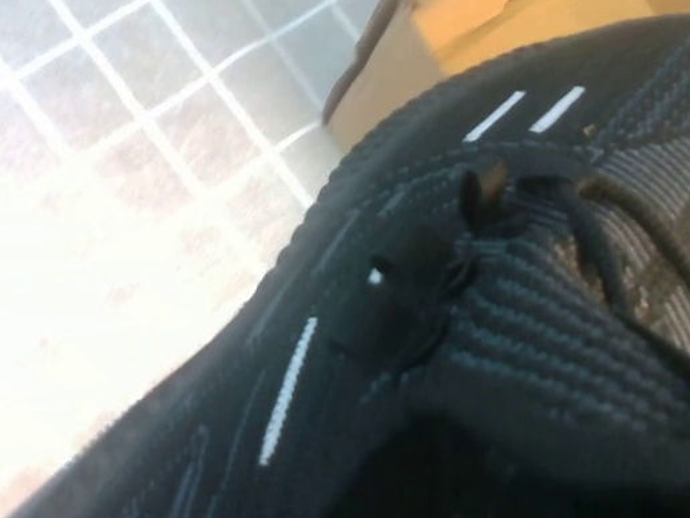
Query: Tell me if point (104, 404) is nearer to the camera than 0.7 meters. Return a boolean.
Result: true
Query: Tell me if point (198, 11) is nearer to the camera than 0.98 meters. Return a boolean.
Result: true
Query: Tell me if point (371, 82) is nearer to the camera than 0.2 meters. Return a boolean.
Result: false
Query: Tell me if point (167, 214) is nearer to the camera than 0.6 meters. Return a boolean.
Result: true
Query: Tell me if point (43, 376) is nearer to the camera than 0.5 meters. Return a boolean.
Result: true
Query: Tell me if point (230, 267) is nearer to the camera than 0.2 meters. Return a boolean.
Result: false
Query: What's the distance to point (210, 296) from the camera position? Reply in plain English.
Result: Looking through the camera, point (210, 296) is about 0.381 meters away.
